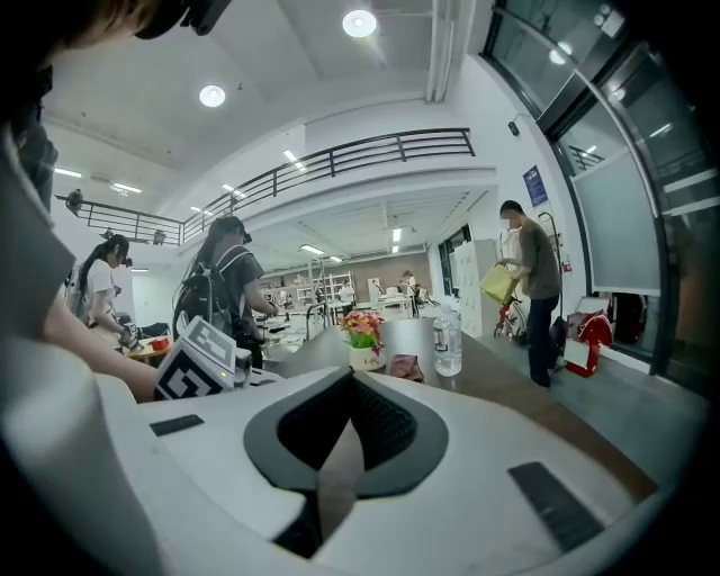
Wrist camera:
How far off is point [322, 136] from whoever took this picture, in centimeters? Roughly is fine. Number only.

283

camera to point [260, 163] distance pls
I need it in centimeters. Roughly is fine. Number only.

396

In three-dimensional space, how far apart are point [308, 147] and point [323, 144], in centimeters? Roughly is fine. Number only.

34

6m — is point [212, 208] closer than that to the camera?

yes

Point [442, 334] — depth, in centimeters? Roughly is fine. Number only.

41

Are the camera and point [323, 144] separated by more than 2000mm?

yes

